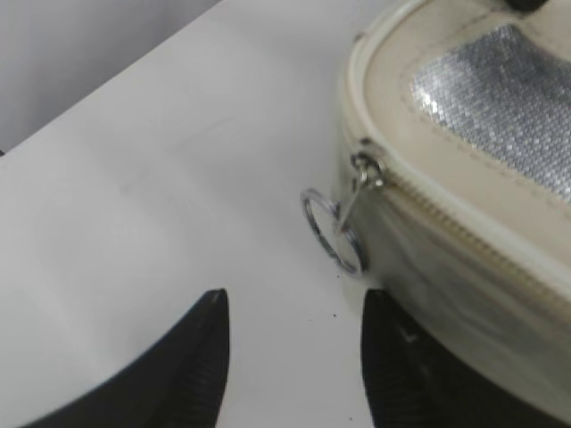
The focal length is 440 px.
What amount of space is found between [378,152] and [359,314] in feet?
0.443

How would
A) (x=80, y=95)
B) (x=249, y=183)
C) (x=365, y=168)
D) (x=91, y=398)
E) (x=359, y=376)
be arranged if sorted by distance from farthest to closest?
(x=80, y=95)
(x=249, y=183)
(x=359, y=376)
(x=365, y=168)
(x=91, y=398)

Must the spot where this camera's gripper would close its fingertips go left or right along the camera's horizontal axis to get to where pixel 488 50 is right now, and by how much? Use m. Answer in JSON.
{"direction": "right", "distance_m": 0.046}

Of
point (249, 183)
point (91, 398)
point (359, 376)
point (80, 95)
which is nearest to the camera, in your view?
point (91, 398)

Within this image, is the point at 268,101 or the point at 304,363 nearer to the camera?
the point at 304,363

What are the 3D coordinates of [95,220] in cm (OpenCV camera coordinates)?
(-11.0, 1.2, 25.6)

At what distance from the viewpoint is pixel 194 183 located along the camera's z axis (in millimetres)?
261

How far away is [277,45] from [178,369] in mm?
273

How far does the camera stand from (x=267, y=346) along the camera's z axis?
0.207m

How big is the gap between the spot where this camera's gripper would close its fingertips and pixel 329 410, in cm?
9.1

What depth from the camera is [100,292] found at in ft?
0.764

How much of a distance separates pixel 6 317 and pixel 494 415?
0.245m

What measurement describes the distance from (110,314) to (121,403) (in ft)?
0.567

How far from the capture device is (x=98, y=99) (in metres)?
0.308

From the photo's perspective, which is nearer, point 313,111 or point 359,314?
point 359,314

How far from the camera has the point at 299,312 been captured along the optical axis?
21.3 cm

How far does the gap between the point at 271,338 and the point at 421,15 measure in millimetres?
154

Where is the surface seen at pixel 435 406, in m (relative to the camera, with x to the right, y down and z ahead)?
(0.023, 0.032, 0.068)

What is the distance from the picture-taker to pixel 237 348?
209mm

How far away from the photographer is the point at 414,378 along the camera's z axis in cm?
7.7

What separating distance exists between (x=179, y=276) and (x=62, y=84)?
0.641 ft

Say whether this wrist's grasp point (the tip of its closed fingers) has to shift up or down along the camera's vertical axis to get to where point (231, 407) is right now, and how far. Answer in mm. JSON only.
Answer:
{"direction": "down", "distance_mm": 57}

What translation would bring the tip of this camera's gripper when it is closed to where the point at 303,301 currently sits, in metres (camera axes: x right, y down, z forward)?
(0.006, 0.015, 0.096)

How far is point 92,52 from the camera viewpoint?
1.104ft

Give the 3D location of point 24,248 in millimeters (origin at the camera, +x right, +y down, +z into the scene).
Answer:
(-149, 28, 253)

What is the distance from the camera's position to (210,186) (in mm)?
258

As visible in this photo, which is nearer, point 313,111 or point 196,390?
point 196,390
